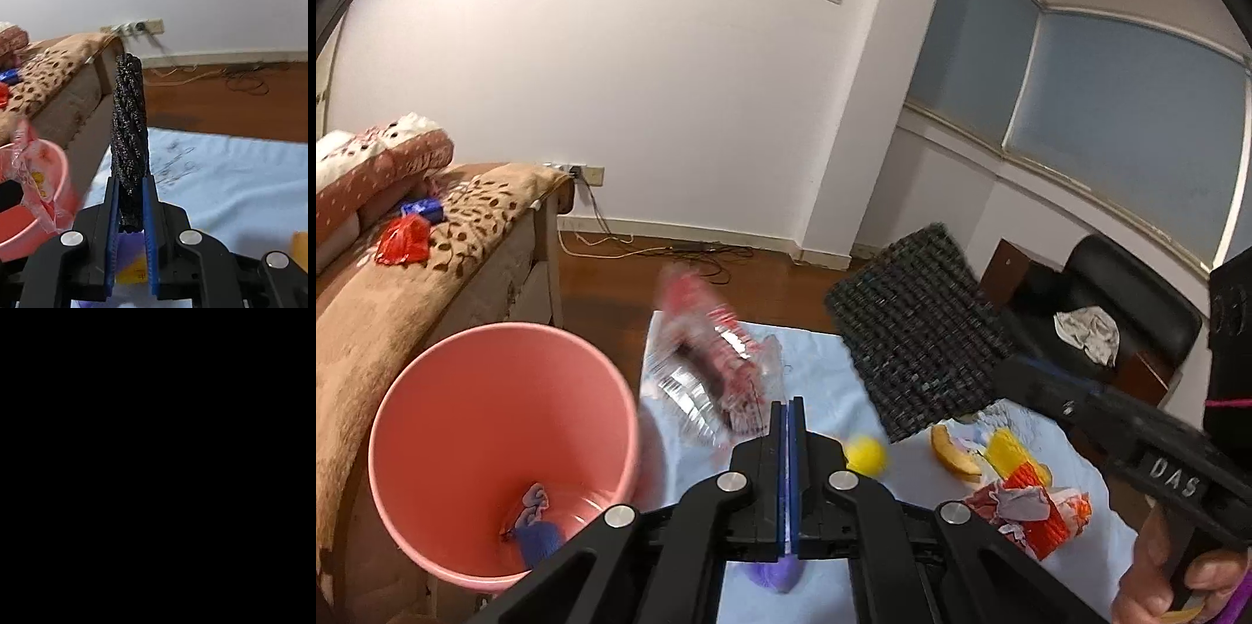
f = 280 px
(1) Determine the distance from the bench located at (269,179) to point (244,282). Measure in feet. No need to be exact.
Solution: 1 ft
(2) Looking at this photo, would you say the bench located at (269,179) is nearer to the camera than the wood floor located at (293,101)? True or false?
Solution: true
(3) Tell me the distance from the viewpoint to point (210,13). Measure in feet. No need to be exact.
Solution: 5 ft
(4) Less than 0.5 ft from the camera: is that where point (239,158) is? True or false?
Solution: false
